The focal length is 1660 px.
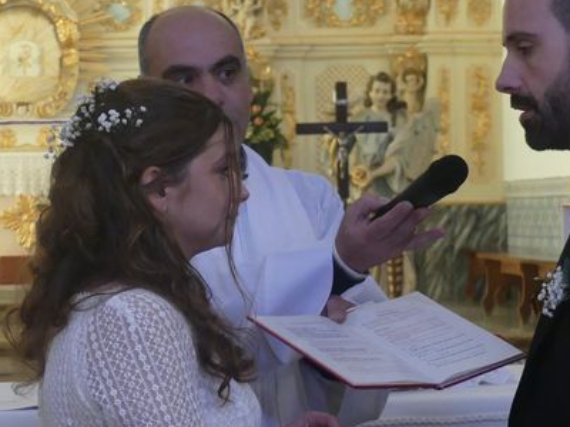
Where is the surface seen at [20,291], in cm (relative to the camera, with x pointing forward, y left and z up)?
(298, 47, -14)

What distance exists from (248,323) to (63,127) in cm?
87

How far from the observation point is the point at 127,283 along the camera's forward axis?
2429 mm

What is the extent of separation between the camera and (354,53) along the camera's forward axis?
14688 millimetres

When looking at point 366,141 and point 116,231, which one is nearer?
point 116,231

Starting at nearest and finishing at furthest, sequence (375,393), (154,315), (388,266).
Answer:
(154,315) → (375,393) → (388,266)

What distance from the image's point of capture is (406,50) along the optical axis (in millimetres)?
14400

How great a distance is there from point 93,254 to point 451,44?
1212 centimetres

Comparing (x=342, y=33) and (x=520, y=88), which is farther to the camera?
(x=342, y=33)

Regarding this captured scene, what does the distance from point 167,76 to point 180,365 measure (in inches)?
51.4

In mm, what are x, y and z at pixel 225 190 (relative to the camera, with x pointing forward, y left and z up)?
(2584, 92, 37)

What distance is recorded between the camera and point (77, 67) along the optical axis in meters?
14.3

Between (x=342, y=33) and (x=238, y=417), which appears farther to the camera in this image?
(x=342, y=33)

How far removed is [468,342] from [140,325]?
2.38 feet

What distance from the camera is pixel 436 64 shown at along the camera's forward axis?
14364mm

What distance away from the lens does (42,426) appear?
8.20 ft

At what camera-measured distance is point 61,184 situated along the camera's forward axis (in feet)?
8.32

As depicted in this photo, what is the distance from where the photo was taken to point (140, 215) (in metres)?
2.49

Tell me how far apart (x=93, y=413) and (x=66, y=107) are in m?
12.2

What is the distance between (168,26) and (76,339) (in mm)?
1317

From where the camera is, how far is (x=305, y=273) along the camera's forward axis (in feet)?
10.9

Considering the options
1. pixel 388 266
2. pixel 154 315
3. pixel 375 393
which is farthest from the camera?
pixel 388 266

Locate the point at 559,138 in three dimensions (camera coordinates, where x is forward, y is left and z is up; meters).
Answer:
(2.48, -0.41, 0.11)
